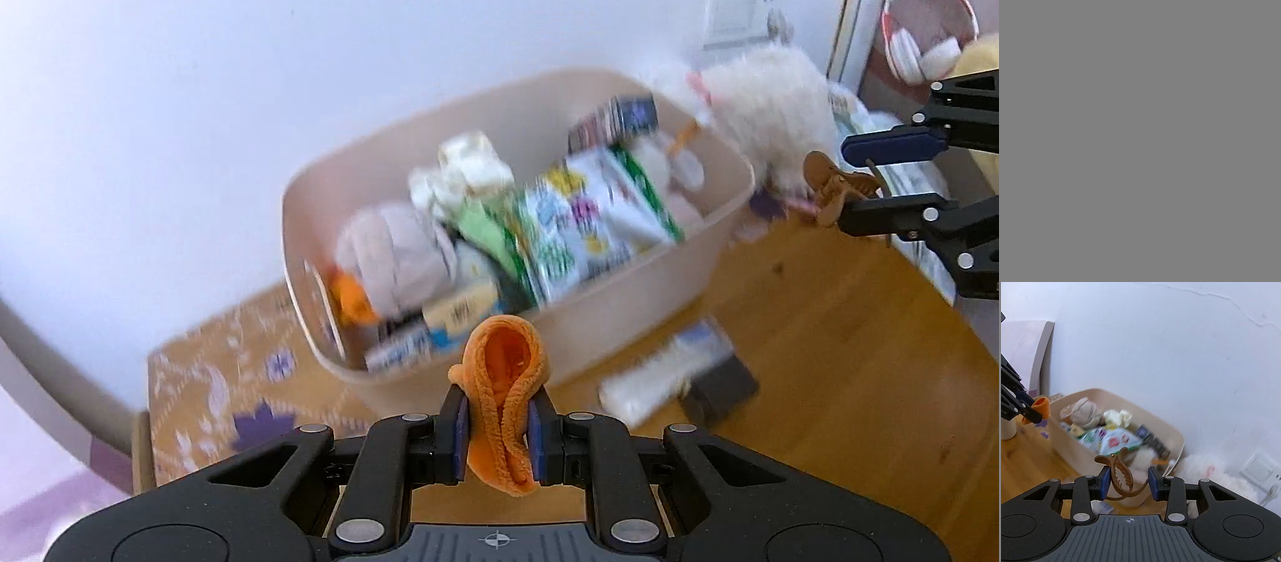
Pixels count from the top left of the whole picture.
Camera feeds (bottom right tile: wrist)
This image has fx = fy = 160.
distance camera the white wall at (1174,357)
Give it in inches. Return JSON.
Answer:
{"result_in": 14}
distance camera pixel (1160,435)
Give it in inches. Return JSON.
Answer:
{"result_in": 16}
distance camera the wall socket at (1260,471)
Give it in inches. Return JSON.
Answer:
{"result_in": 13}
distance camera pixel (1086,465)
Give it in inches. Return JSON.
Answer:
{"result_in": 11}
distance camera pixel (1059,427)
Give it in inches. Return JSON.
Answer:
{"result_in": 11}
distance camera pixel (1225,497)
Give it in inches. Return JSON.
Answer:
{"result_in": 3}
